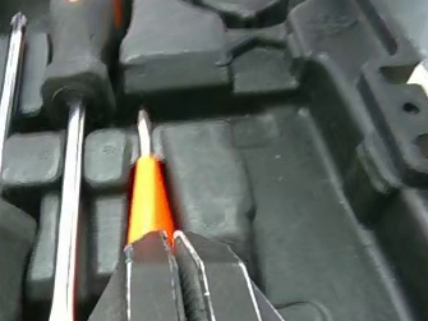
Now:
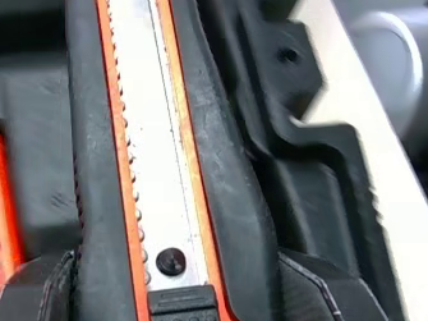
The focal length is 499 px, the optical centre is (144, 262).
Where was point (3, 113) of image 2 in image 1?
[164, 154]
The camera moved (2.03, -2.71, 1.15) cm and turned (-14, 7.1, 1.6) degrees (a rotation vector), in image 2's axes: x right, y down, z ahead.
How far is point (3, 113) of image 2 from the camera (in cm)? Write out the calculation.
In image 1: (164, 154)
Lens distortion: small
Without the rotation = (164, 154) rotated by (14, -7.1, -1.6) degrees = (96, 16)
Shift in y = 16 - 113 = -97 px
Pixels from centre = 16 - 262 = -246 px
Depth = (focal length × move down - pixels from centre × move ahead) / shift = (499 × (-2.71) - (-246) × 1.15) / (-97) = (-1352.29 - (-282.9)) / (-97) = -1069.39 / (-97) = 11.0 cm
